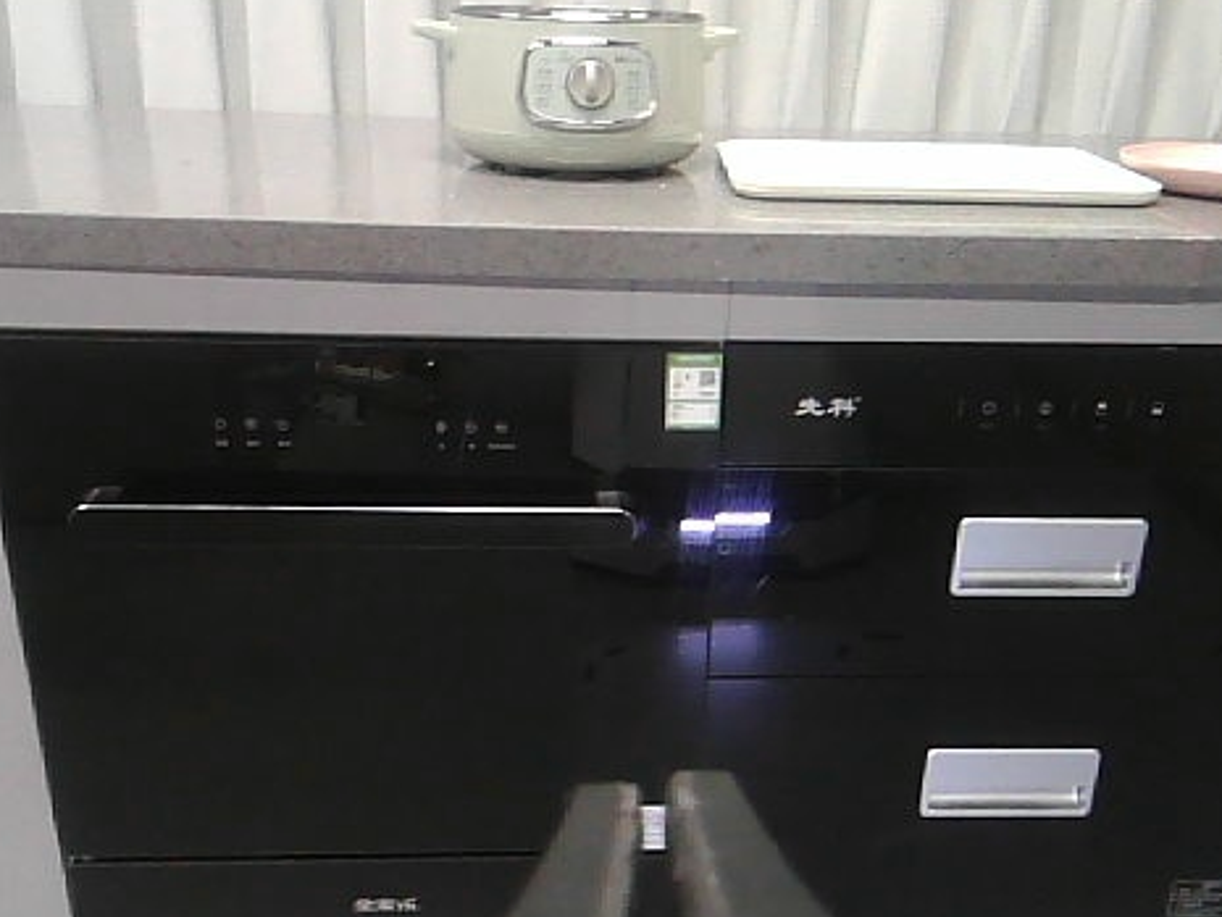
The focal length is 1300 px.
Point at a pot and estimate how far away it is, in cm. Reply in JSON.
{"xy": [553, 88], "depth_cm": 112.3}
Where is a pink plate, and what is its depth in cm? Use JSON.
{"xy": [1218, 172], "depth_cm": 113.7}
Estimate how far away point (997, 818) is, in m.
1.258
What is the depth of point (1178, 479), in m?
1.113
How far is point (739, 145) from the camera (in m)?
1.346
